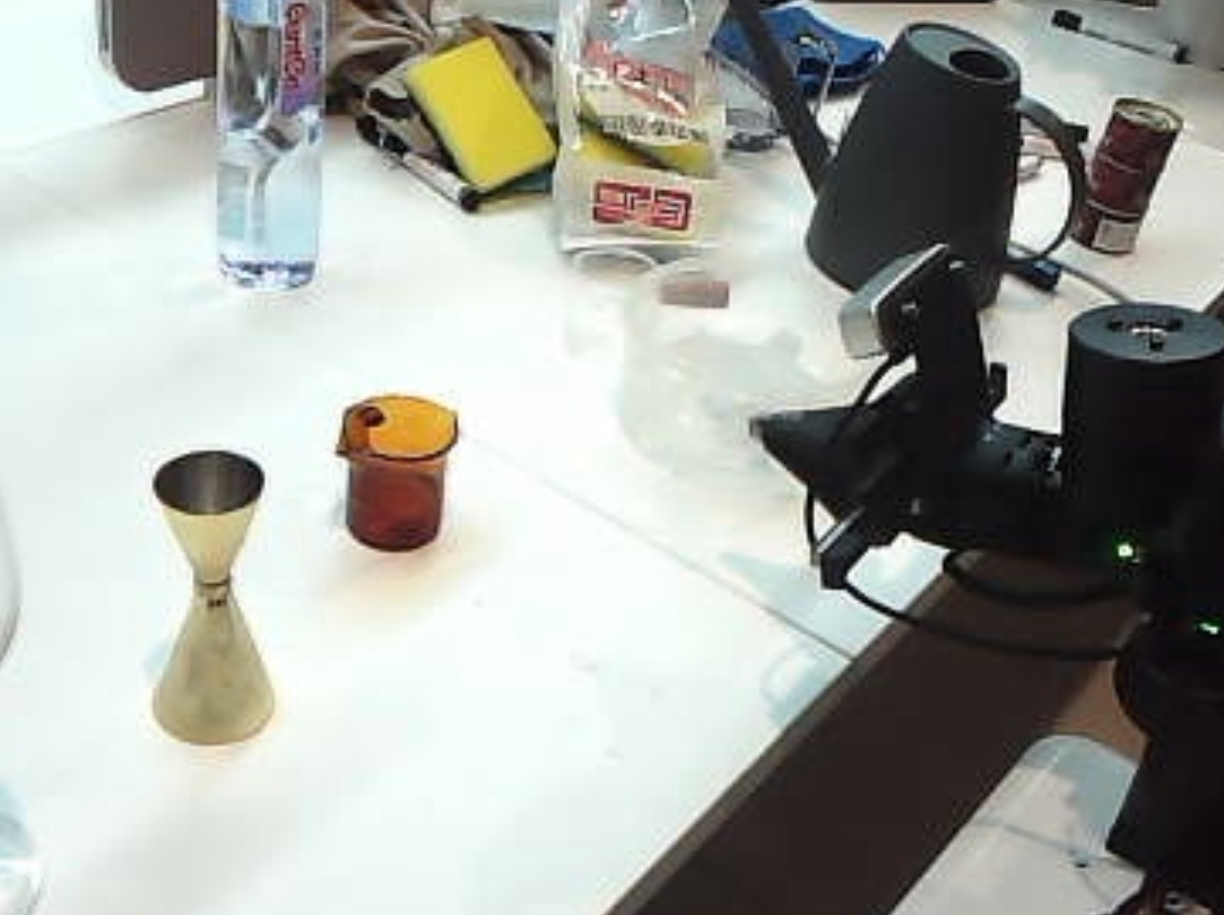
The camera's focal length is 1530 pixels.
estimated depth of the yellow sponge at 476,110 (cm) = 112.1
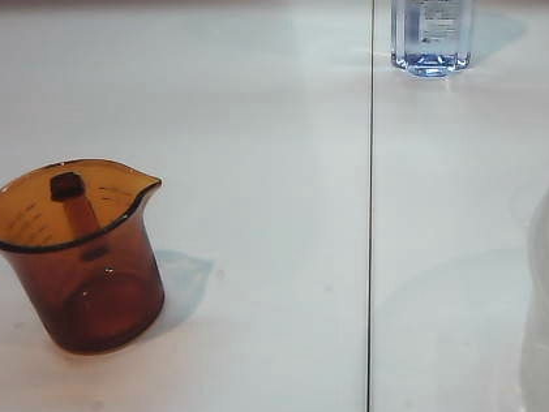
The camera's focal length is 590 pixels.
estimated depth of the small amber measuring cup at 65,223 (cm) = 25.5
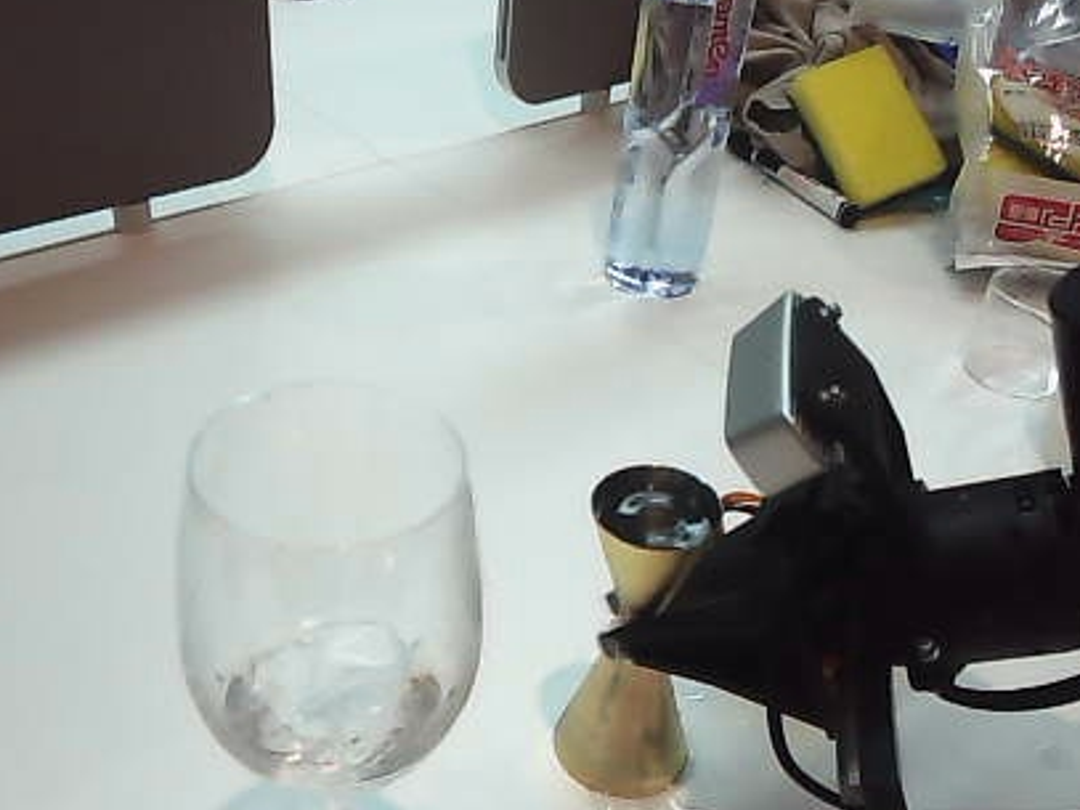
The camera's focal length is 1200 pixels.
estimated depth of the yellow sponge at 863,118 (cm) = 84.5
